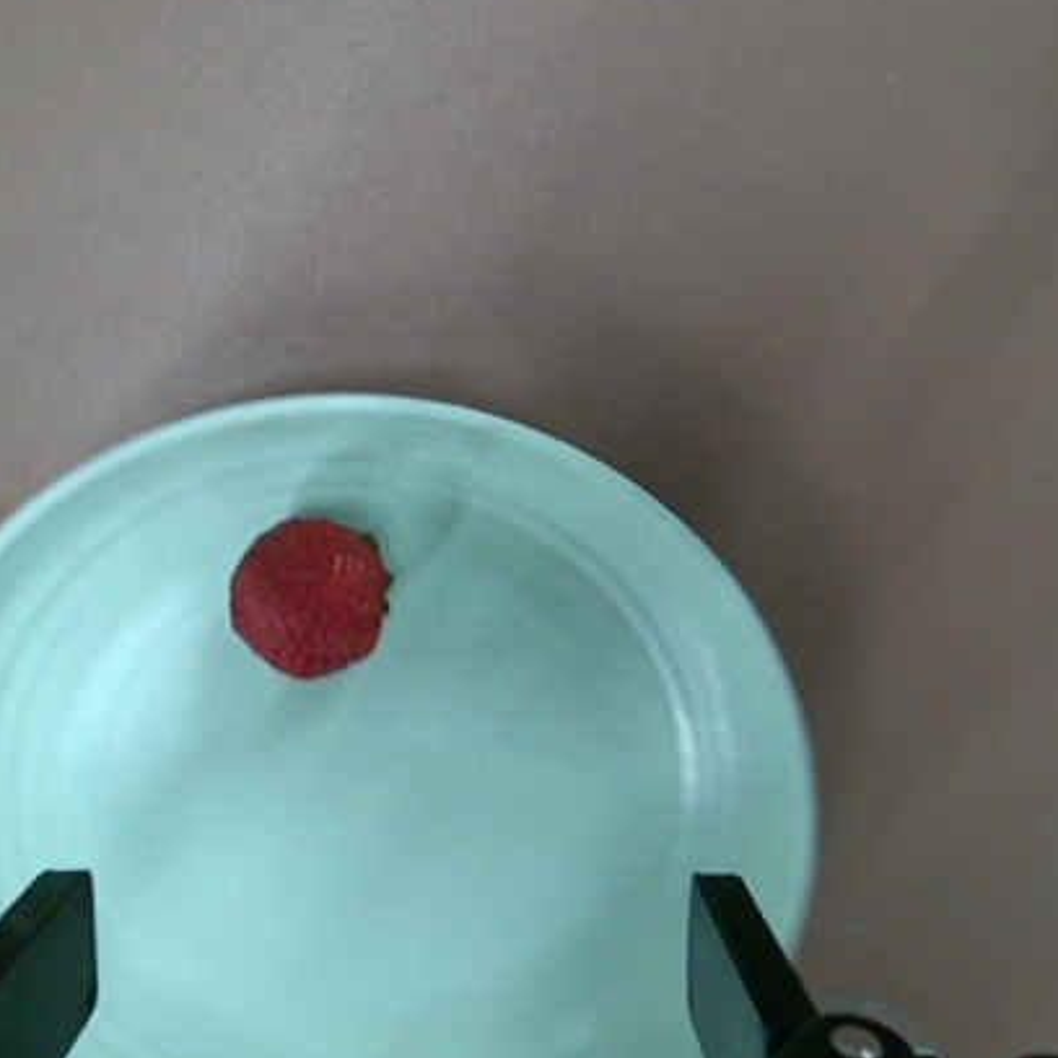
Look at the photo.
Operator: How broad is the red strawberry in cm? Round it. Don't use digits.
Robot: Three centimetres.
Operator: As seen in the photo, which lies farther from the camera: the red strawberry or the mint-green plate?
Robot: The mint-green plate.
